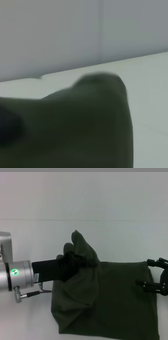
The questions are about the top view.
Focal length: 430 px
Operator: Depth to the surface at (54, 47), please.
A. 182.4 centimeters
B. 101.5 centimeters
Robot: B
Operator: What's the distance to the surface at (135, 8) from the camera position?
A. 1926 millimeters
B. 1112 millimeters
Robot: B
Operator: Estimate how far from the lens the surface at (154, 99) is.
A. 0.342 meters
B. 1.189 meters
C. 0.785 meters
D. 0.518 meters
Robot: C
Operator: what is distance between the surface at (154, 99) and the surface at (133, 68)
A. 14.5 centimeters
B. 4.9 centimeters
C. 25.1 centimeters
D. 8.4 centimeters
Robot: C
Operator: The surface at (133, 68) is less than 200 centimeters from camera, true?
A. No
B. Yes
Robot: B
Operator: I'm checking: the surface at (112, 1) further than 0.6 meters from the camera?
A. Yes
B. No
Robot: A
